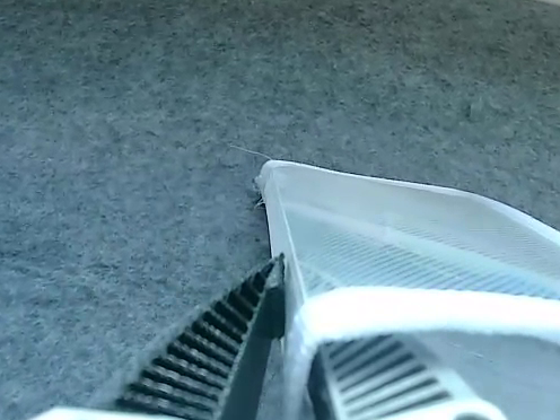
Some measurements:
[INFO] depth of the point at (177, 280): 27.9 centimetres
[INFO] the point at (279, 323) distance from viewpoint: 12.5 centimetres
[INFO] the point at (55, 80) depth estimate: 34.5 centimetres
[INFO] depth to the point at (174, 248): 28.9 centimetres
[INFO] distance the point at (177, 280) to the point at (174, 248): 1.9 centimetres
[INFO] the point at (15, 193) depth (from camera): 29.6 centimetres
